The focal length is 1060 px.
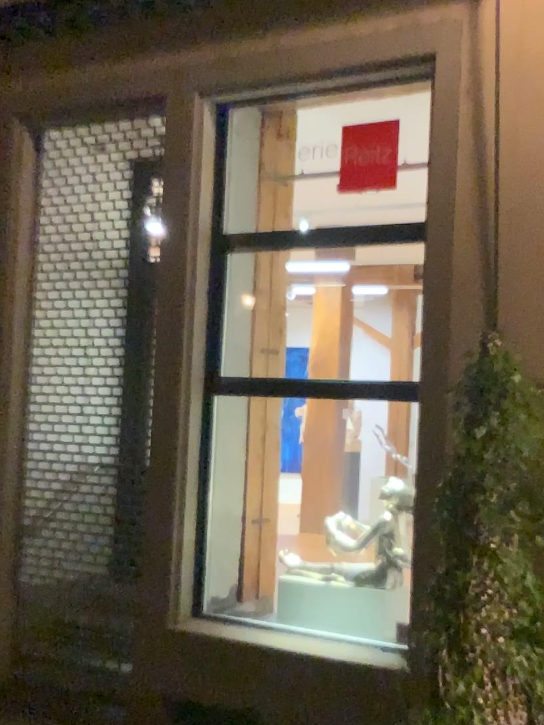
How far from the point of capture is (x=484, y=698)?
4.39 m

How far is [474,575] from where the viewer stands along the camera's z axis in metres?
4.47

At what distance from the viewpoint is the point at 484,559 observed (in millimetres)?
4393

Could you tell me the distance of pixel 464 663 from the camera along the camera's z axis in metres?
4.48
